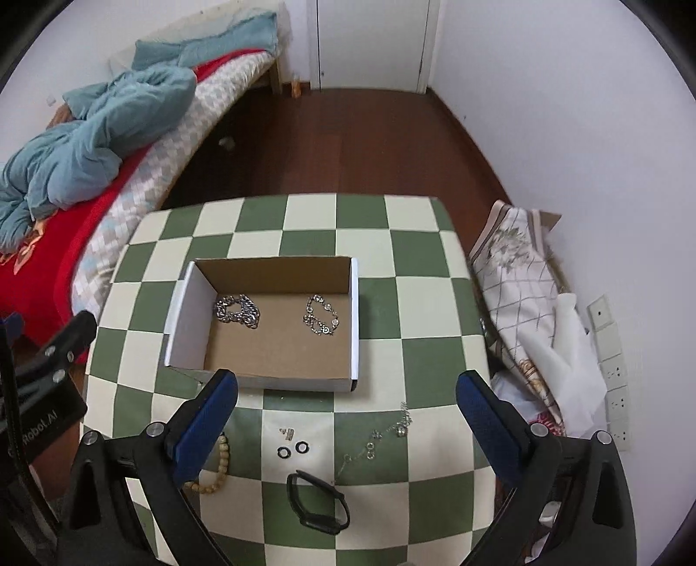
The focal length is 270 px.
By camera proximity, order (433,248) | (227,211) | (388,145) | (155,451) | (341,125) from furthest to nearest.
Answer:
1. (341,125)
2. (388,145)
3. (227,211)
4. (433,248)
5. (155,451)

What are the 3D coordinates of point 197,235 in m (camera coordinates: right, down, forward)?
(-0.234, -0.094, 0.368)

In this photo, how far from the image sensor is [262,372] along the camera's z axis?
276 millimetres

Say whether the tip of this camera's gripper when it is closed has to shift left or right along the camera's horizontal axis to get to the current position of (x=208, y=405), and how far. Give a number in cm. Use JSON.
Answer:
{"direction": "left", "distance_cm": 5.0}

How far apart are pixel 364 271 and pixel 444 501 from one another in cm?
29.3

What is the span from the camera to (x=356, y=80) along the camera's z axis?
1632 mm

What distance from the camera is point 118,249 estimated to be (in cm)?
38.2

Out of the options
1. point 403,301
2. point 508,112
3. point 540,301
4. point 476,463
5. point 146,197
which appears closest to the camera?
point 476,463

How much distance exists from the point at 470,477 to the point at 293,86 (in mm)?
2292

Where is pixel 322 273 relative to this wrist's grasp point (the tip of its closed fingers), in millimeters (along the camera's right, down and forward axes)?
(-26, -60, 156)

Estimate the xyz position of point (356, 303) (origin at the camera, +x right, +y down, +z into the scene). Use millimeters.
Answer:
(9, 7, 238)

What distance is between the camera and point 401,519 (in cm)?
20.2

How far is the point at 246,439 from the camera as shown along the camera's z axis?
24.1cm

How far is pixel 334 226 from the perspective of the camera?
0.374m

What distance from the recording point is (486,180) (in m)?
1.121

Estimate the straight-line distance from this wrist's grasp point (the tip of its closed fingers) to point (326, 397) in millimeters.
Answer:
156

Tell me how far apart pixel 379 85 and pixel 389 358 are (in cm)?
225.1

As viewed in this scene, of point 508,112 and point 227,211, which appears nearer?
point 227,211

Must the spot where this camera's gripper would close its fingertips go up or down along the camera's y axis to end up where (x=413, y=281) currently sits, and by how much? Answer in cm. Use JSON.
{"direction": "up", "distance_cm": 5.4}

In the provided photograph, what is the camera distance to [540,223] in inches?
23.77

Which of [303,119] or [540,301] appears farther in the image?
[303,119]

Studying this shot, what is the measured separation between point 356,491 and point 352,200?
1.278ft

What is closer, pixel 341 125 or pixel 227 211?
pixel 227 211

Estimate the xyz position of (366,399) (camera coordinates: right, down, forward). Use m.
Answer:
(0.022, 0.108, 0.266)

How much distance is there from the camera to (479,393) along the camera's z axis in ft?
0.287

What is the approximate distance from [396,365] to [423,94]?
7.674 ft

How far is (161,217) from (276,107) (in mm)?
1626
